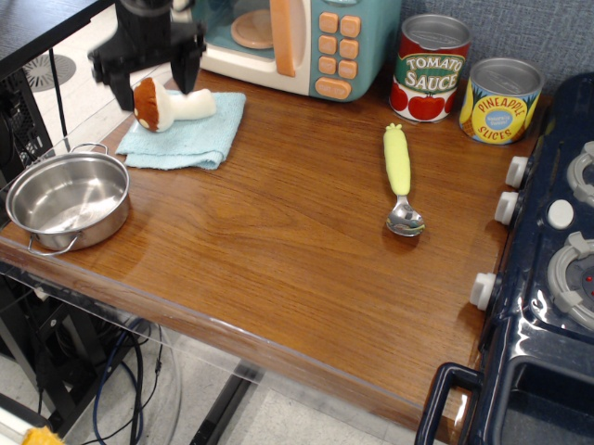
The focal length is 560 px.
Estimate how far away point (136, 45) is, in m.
0.455
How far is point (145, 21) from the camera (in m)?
0.434
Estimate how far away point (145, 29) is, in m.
0.440
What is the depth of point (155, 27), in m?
0.444
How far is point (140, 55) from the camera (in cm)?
46.0
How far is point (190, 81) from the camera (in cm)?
51.5
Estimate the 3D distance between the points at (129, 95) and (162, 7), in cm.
9.2
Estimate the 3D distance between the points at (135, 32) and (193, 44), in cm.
5.9
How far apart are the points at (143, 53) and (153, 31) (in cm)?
2.3
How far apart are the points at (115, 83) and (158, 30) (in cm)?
5.8
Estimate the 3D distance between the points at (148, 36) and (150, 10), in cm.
2.9
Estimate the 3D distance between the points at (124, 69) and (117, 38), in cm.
2.5
